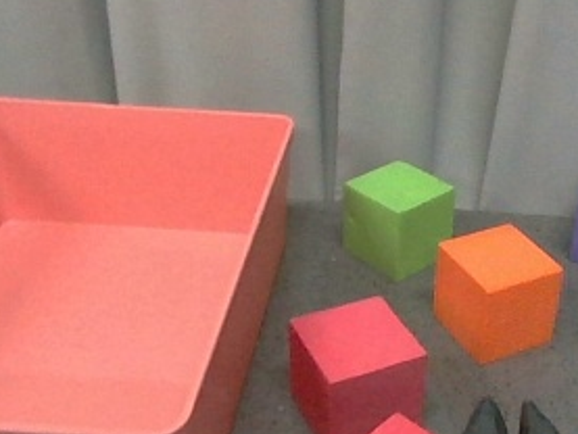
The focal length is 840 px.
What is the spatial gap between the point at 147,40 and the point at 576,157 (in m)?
0.36

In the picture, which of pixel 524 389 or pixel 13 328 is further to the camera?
pixel 13 328

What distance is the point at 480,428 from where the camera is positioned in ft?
0.29

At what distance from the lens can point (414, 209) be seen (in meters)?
0.59

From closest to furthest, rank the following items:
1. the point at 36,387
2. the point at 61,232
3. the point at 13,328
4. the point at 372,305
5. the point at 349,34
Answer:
1. the point at 372,305
2. the point at 36,387
3. the point at 13,328
4. the point at 349,34
5. the point at 61,232

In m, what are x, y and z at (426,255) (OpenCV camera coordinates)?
(0.105, 0.029, 0.625)

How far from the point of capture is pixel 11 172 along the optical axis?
681 millimetres

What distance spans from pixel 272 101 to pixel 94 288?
8.05 inches

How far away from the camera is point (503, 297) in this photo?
505 mm

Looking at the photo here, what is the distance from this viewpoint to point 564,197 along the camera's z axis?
0.68 m

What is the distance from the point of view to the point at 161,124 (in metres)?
0.64

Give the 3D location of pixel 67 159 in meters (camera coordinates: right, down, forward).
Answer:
(-0.165, -0.042, 0.668)

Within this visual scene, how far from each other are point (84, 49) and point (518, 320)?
1.358 ft

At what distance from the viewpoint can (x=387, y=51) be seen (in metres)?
0.64

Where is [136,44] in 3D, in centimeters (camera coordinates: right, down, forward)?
(-11.7, -13.5, 69.4)

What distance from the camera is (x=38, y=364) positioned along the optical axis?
54.7 cm

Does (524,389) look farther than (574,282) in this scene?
No

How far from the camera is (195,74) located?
0.69m

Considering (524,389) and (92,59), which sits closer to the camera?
(524,389)

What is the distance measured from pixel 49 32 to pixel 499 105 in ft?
1.18

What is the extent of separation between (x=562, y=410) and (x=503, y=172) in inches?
9.70

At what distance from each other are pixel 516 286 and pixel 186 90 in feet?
1.09

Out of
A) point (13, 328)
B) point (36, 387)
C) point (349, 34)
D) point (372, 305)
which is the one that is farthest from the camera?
point (349, 34)
